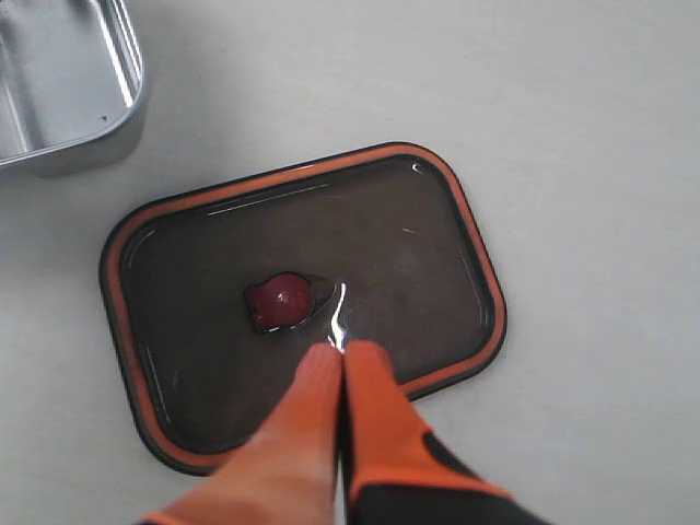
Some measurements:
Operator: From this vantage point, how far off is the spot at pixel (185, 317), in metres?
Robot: 0.305 m
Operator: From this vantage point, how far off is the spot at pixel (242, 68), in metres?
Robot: 0.349 m
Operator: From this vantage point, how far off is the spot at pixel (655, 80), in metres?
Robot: 0.411 m
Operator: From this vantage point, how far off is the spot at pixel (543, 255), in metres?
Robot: 0.360 m
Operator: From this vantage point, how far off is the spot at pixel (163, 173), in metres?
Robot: 0.324 m
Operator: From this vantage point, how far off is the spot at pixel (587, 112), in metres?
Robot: 0.393 m
